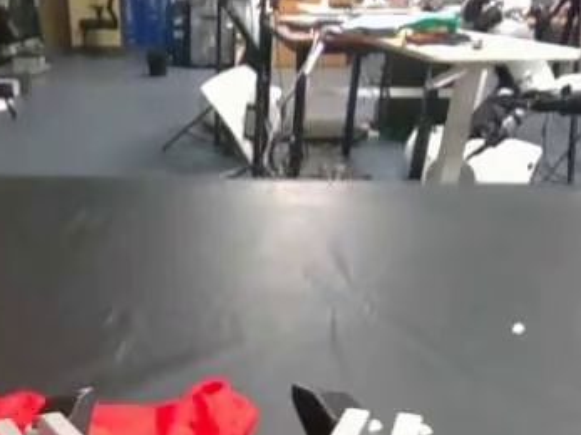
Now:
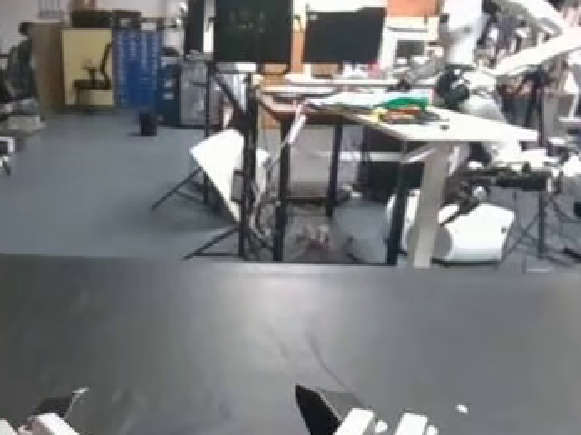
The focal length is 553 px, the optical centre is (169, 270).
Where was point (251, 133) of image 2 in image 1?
[265, 65]
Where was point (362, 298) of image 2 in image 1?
[391, 215]
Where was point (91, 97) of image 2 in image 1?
[97, 37]
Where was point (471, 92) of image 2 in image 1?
[503, 15]
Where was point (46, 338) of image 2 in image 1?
[33, 258]
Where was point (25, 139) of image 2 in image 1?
[31, 81]
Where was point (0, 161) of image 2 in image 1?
[5, 104]
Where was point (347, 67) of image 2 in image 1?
out of view
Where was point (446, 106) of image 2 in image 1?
[476, 29]
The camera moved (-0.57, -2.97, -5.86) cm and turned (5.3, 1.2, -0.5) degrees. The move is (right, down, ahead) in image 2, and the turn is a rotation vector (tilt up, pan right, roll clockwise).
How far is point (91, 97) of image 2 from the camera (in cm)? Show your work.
In image 1: (97, 37)
Lens distortion: small
Without the rotation = (97, 37) rotated by (-5.3, -1.2, 0.5) degrees = (90, 94)
Parallax in y = 94 - 97 = -3 px, too small to triangulate
Depth ~ 709.8 cm
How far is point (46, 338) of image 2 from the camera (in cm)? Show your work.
In image 1: (33, 258)
Lens distortion: small
Without the rotation = (33, 258) rotated by (-5.3, -1.2, 0.5) degrees = (20, 308)
Parallax in y = 308 - 338 = -30 px
Pixels from centre = 308 - 270 = 38 px
Depth = (focal length * move down - pixels from centre * move ahead) / parallax = (553 * (-2.97) - 38 * (-5.86)) / (-30) = (-1642.41 - (-222.68)) / (-30) = -1419.73 / (-30) = 47.3 cm
